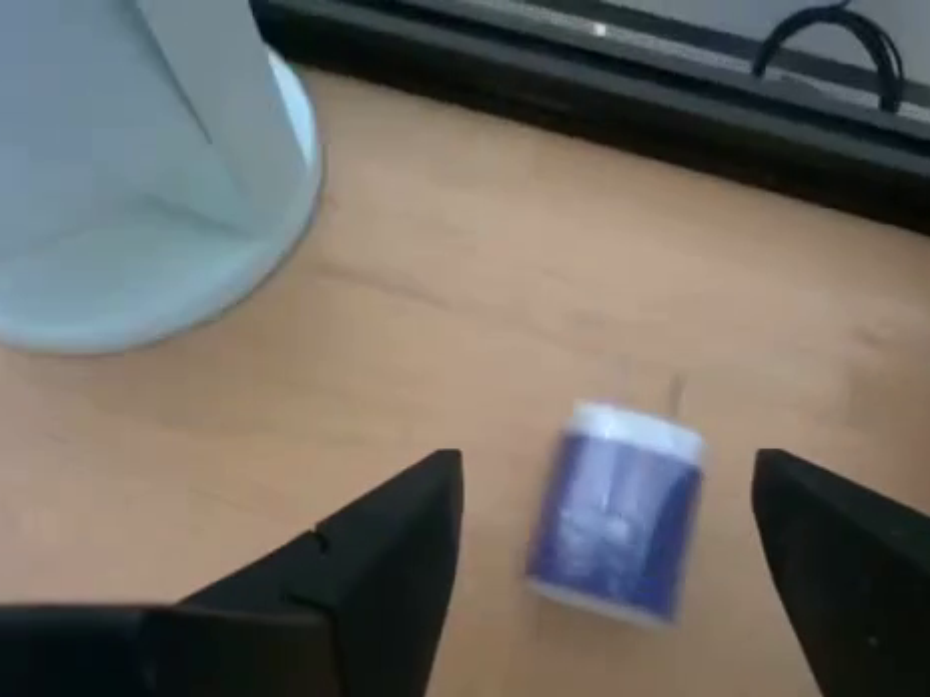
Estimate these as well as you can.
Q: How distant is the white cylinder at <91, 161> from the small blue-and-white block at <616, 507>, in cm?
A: The direct distance between the small blue-and-white block at <616, 507> and the white cylinder at <91, 161> works out to 10.9 centimeters.
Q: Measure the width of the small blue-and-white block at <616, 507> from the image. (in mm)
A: For the small blue-and-white block at <616, 507>, the width is 30 millimeters.
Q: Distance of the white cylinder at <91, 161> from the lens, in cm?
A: The white cylinder at <91, 161> lies at roughly 11.0 centimeters from the camera.
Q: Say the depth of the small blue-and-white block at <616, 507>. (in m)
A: From the lens, the small blue-and-white block at <616, 507> is about 0.120 meters away.
